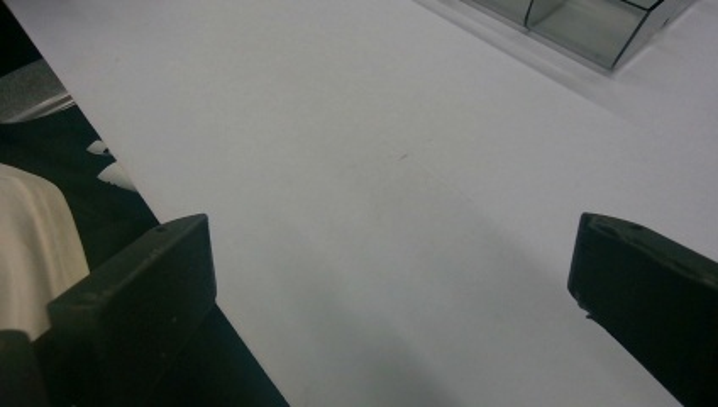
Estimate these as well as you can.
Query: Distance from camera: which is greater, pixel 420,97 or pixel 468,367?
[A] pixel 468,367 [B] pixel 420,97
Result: [B] pixel 420,97
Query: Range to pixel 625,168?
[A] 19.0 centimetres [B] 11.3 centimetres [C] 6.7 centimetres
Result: [A] 19.0 centimetres
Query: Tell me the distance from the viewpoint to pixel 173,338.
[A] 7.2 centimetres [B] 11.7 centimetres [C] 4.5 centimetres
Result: [A] 7.2 centimetres
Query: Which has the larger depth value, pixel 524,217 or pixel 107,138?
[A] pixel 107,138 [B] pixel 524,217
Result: [A] pixel 107,138
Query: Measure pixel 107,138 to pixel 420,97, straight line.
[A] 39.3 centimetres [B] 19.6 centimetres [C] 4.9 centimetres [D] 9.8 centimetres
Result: [B] 19.6 centimetres
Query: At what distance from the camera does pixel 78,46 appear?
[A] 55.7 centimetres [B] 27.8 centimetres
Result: [B] 27.8 centimetres
